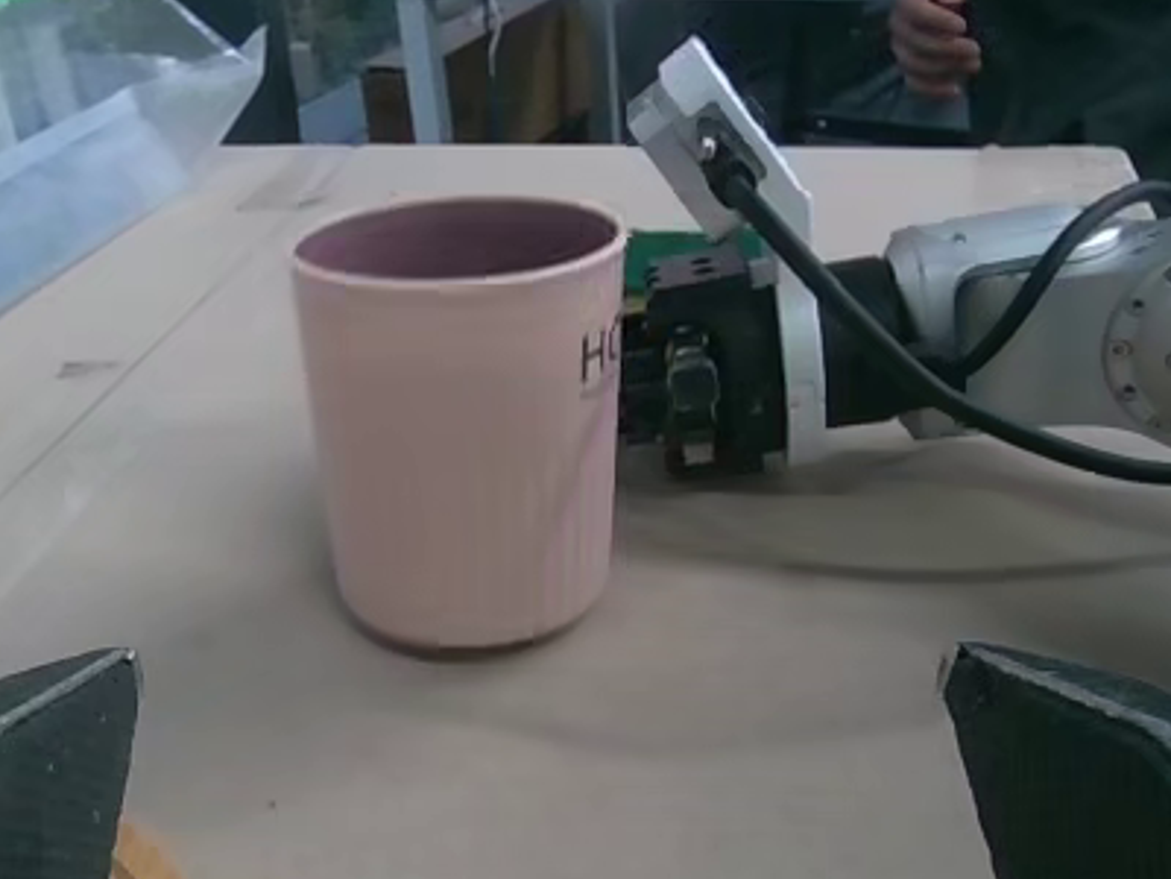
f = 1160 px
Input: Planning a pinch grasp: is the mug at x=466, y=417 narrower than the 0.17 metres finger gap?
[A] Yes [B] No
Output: A
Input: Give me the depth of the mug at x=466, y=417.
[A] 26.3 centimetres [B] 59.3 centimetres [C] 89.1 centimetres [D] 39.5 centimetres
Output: A
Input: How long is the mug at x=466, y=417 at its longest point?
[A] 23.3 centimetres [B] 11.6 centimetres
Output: B
